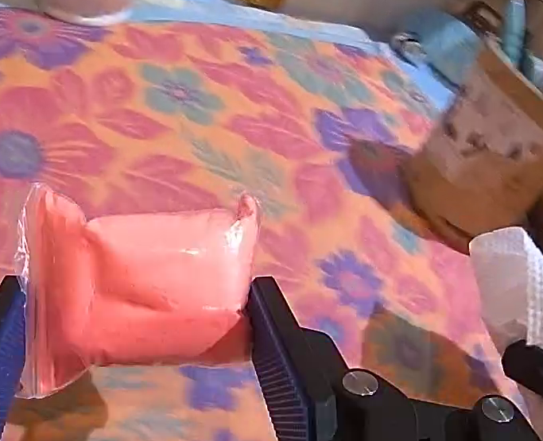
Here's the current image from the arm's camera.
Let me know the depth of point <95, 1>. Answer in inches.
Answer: It's 12.4 in away.
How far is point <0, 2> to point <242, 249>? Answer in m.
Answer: That's roughly 0.328 m.
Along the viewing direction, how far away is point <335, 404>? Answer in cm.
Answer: Around 7.8 cm.
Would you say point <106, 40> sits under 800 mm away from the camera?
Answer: yep
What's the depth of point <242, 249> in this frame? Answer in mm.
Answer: 116 mm, roughly.
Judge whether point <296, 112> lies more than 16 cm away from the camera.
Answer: yep
